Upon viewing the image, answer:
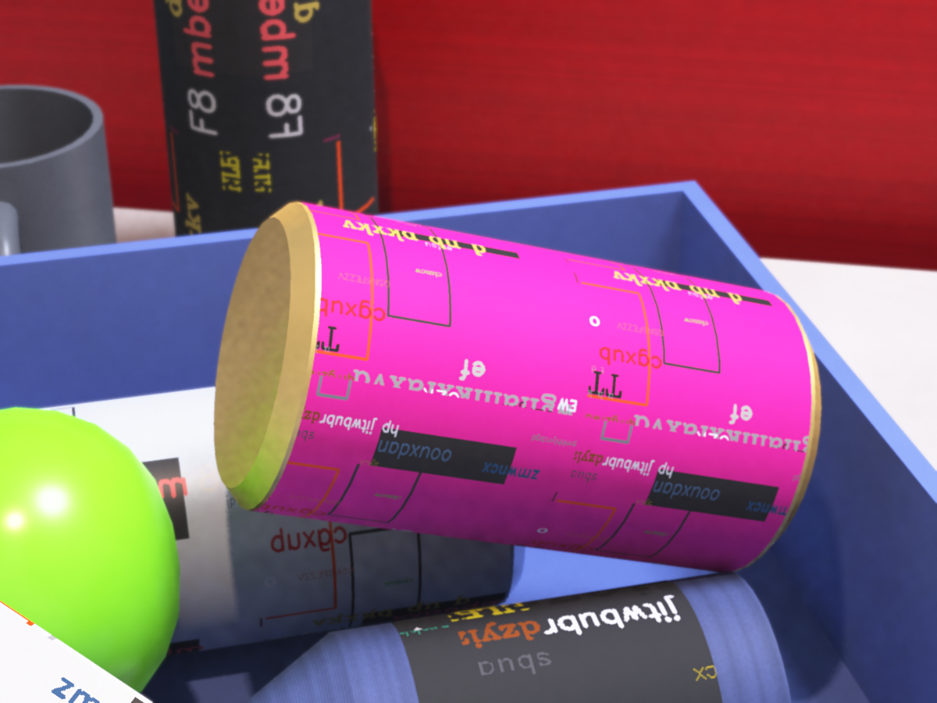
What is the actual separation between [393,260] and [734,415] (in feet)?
0.265

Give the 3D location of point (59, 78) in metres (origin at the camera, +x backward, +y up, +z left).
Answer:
(-0.738, 0.108, 0.162)

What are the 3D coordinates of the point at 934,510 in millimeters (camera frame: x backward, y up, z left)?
(-415, -35, -103)

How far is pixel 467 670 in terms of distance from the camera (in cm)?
38.9

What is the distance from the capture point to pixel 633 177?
0.712 m

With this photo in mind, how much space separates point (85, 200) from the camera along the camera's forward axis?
57.9cm

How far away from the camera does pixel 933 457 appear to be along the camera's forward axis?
1.860 ft

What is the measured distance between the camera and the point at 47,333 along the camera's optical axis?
530 mm

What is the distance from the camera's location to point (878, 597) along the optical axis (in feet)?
1.481

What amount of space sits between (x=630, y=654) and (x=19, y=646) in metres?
0.154

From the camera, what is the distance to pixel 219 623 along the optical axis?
456mm

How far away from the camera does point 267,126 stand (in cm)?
60.5

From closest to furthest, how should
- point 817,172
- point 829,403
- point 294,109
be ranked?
point 829,403
point 294,109
point 817,172

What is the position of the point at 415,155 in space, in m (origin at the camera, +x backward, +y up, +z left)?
(-0.725, 0.076, 0.021)

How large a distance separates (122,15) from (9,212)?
18.8cm

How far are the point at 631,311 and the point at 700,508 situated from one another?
0.045m

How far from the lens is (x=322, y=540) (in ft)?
1.482

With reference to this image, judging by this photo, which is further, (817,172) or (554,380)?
(817,172)

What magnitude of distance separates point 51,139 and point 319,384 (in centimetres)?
28.4

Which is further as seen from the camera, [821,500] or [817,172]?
[817,172]

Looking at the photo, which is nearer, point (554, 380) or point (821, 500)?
point (554, 380)

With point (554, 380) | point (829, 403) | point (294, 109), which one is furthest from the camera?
point (294, 109)

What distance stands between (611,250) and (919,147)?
0.179 m
